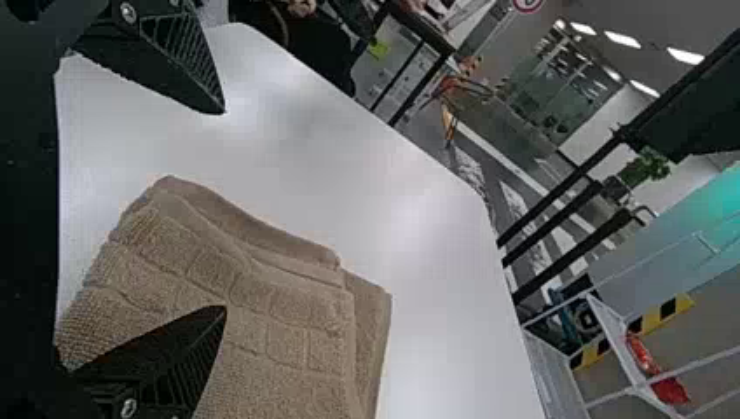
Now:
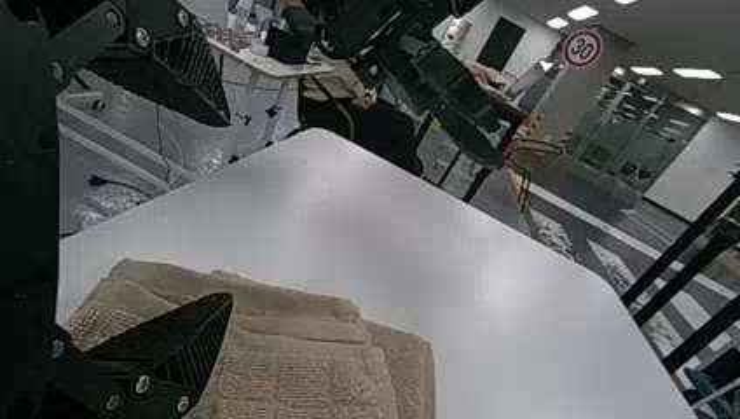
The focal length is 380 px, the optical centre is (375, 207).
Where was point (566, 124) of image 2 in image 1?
[503, 70]
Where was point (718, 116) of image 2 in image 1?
[631, 83]
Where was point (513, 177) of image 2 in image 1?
[445, 114]
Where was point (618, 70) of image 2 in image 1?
[559, 23]
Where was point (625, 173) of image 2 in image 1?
[546, 126]
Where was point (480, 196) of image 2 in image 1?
[411, 127]
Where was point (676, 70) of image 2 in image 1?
[606, 33]
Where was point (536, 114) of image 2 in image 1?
[477, 54]
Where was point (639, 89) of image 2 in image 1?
[574, 46]
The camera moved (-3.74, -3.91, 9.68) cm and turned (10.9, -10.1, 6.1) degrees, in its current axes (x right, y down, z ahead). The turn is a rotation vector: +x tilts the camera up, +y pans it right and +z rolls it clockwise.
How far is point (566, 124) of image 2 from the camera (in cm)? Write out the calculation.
Same point in image 1: (503, 70)
Lens distortion: small
Corrected for the turn = (503, 70) rotated by (-10.9, 10.1, -6.1) degrees = (561, 124)
Parallax in x = 561 - 566 = -5 px, too small to triangulate
Depth by eye ≈ 651.0 cm
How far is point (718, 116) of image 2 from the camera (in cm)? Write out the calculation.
Same point in image 1: (631, 83)
Lens distortion: small
Corrected for the turn = (631, 83) rotated by (-10.9, 10.1, -6.1) degrees = (711, 115)
Parallax in x = 711 - 718 = -7 px, too small to triangulate
Depth by eye ≈ 604.0 cm
